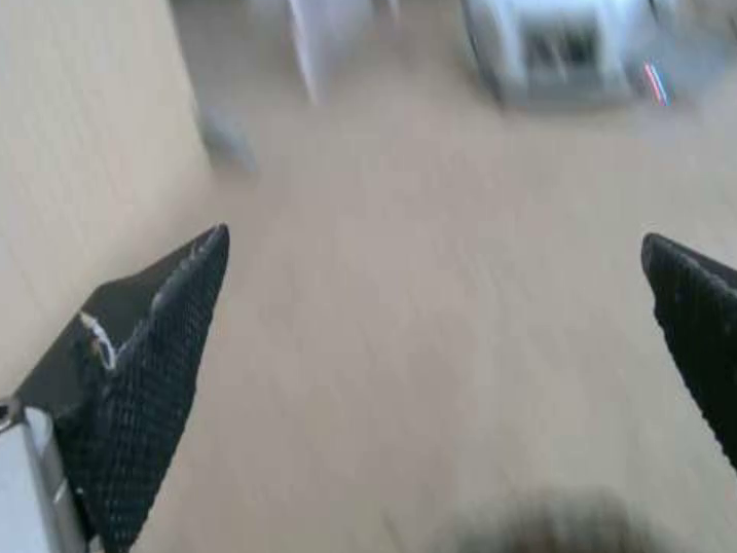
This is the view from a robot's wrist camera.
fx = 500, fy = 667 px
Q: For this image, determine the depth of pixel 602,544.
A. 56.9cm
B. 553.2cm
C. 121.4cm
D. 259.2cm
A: A. 56.9cm
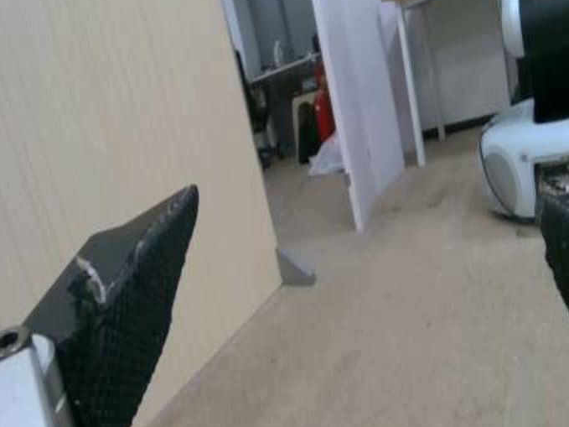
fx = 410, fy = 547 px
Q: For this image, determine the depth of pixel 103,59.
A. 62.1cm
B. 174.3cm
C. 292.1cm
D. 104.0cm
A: D. 104.0cm
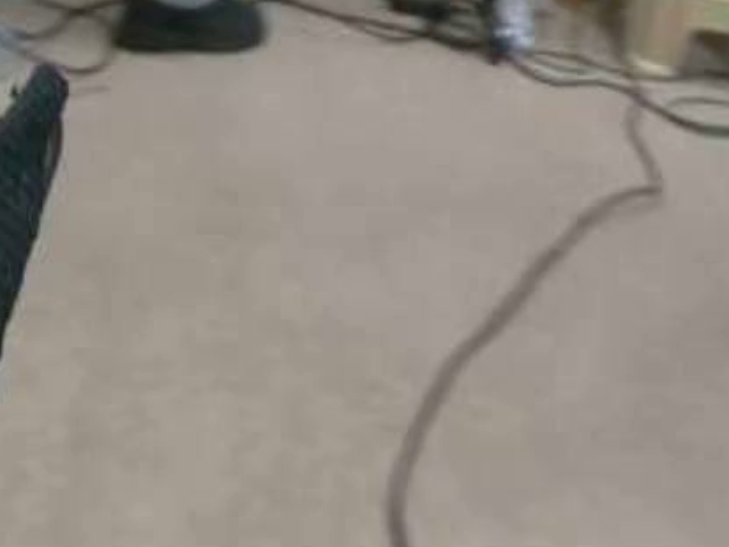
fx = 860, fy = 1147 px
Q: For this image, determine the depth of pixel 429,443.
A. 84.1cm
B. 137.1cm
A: A. 84.1cm
